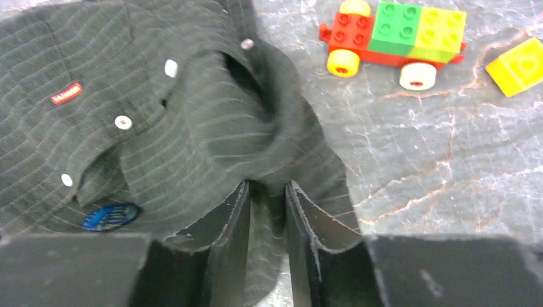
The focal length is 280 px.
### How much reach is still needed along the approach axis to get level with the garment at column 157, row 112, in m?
0.080 meters

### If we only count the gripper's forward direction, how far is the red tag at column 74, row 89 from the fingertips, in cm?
9.8 centimeters

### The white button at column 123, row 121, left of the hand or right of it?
Left

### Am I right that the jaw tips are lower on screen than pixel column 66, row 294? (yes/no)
No

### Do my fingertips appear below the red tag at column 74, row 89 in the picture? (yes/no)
Yes

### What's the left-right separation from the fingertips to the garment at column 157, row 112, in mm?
Left 86 millimeters

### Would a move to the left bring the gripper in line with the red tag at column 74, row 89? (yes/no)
Yes

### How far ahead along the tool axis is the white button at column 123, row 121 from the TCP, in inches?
2.9 inches

